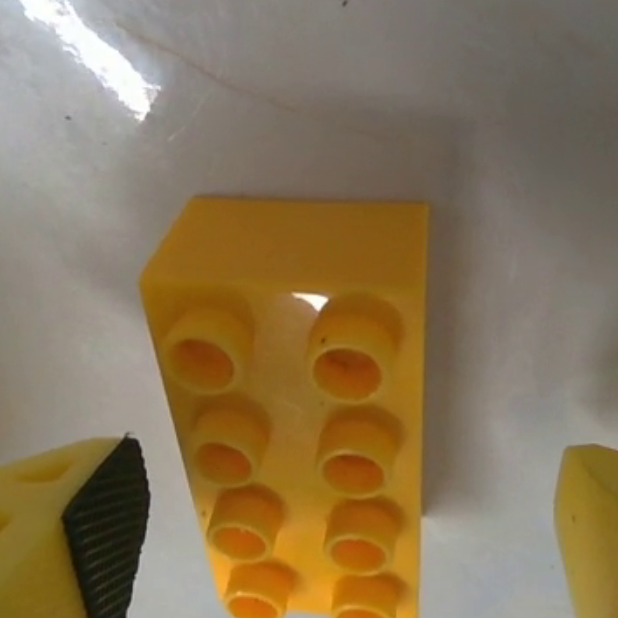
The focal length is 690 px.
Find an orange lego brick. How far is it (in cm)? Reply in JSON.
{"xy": [285, 304], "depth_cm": 7.6}
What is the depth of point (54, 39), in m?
0.08
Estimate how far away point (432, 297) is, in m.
0.10
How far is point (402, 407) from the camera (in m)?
0.08
